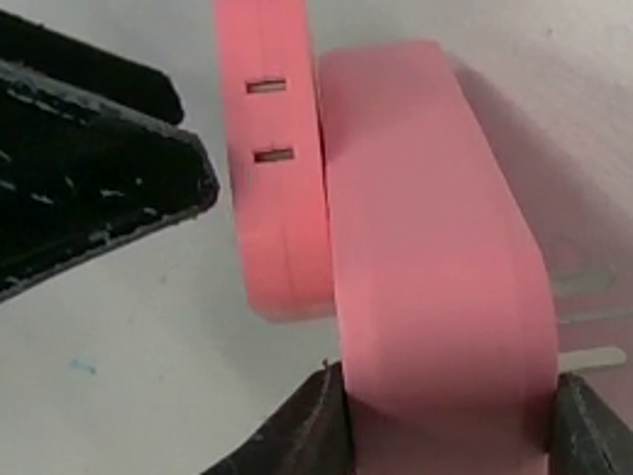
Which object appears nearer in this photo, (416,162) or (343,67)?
(416,162)

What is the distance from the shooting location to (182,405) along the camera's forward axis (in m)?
0.315

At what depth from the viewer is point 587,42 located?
8.77 inches

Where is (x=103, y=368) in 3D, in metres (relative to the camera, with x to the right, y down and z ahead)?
(-0.072, 0.045, 0.344)

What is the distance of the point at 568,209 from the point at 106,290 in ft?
0.594

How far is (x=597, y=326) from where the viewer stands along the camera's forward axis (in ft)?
0.713

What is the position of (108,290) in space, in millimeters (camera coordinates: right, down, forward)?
(-70, 19, 345)

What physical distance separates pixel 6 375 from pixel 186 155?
251mm

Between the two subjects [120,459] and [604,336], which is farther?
[120,459]

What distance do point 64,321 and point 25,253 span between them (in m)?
0.207

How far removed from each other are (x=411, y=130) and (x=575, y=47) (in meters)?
0.071

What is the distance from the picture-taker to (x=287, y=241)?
0.168 m

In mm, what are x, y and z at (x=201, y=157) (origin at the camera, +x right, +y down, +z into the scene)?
(-19, -13, 166)

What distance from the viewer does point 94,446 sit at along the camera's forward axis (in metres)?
0.347

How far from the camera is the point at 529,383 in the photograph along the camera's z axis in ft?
0.449

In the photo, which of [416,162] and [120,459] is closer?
[416,162]

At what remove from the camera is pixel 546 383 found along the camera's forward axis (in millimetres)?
137

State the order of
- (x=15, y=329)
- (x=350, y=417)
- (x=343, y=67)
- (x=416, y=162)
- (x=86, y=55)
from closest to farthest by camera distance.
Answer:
1. (x=350, y=417)
2. (x=416, y=162)
3. (x=343, y=67)
4. (x=86, y=55)
5. (x=15, y=329)

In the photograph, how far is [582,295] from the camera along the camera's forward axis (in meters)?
0.220

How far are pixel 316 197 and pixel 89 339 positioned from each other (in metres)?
0.203

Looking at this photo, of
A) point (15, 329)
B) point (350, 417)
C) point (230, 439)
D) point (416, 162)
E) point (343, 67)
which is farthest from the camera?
point (15, 329)

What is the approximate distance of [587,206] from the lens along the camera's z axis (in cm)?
22.1

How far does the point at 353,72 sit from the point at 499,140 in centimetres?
5.1
